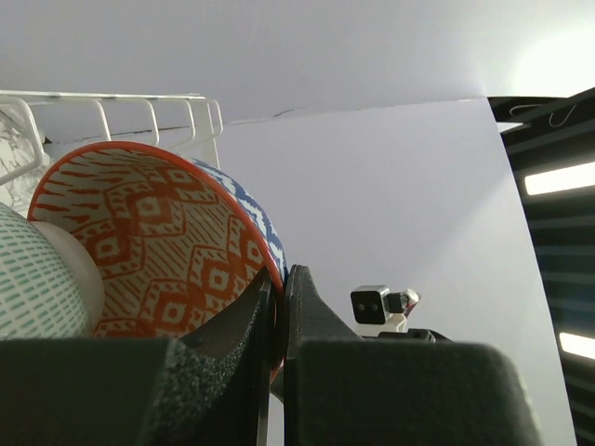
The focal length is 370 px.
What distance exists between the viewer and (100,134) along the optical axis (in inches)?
24.25

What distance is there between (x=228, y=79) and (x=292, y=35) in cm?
12.5

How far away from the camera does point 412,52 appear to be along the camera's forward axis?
576 millimetres

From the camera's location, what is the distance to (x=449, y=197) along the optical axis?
0.814 metres

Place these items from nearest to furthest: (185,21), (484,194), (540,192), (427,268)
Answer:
1. (185,21)
2. (427,268)
3. (484,194)
4. (540,192)

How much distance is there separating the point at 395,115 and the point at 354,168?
16.3 cm

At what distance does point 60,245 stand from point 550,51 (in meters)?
0.872

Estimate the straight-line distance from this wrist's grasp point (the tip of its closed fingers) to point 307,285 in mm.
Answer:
34

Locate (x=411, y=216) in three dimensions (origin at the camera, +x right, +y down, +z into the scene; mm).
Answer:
(237, -24, 782)

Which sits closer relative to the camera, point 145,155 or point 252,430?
point 252,430

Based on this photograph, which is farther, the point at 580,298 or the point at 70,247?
the point at 580,298

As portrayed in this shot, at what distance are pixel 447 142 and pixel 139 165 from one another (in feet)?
2.644

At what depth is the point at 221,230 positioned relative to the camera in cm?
17.4

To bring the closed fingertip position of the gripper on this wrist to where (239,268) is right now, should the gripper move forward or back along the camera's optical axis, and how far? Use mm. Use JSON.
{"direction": "forward", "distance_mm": 26}

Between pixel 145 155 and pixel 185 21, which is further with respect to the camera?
pixel 185 21

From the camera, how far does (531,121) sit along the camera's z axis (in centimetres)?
199.3

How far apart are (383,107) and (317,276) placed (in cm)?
39.8

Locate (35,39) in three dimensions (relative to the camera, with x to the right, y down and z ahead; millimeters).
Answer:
(-265, -188, 360)

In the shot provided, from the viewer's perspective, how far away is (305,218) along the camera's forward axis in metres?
0.718

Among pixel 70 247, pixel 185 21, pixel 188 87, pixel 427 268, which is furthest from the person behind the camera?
pixel 427 268

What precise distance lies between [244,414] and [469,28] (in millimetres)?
633

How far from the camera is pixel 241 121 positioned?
70.3 cm

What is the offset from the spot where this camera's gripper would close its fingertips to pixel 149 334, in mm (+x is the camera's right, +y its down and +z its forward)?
(-68, 34, 30)

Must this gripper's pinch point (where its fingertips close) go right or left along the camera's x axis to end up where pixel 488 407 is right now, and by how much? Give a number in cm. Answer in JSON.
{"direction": "right", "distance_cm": 2.3}

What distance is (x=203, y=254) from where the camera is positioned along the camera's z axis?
0.182m

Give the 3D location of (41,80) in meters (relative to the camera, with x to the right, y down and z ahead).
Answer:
(-0.309, -0.176, 0.429)

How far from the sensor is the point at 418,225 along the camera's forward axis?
2.573ft
